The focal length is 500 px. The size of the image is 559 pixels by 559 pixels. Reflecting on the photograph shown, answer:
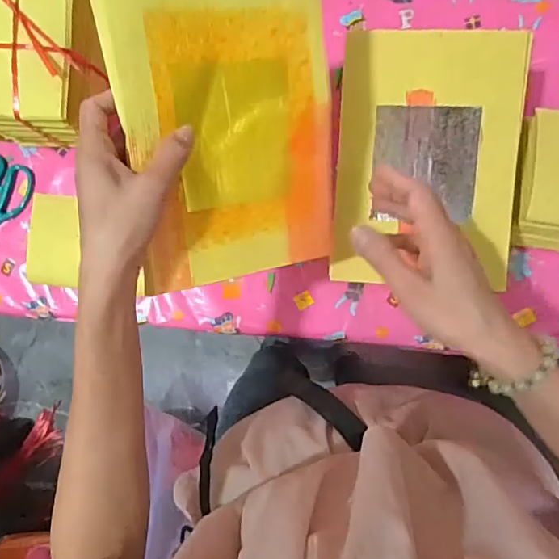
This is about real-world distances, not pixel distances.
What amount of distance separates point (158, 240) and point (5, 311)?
0.40 metres

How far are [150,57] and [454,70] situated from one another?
28.7cm

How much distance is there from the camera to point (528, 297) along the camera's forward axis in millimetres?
621

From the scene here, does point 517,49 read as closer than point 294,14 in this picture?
No

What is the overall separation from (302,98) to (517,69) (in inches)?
8.62

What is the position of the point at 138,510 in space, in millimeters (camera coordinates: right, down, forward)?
(-106, 171, 361)

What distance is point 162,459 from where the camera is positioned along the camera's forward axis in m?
1.03

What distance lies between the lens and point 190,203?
357 mm

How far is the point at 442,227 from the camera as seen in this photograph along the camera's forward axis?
363 mm

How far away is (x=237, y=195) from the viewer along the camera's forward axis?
0.38m

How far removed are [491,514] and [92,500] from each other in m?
0.25

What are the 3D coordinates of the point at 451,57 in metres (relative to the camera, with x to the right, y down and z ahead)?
(0.150, -0.200, 0.480)

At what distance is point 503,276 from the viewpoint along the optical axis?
485mm

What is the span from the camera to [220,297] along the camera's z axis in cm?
62.6

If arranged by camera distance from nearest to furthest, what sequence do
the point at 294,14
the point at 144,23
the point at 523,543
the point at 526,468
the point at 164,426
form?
the point at 523,543 → the point at 144,23 → the point at 294,14 → the point at 526,468 → the point at 164,426

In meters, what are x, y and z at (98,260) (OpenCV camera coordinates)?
(-0.115, -0.012, 0.303)

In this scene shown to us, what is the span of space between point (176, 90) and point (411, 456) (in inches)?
11.71

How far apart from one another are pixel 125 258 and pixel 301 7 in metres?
0.22

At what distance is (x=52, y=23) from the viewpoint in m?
0.49

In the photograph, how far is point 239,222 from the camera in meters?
0.38

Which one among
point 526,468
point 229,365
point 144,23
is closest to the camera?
point 144,23

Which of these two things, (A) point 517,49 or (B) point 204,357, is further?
(B) point 204,357

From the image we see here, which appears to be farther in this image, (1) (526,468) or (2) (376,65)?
(2) (376,65)
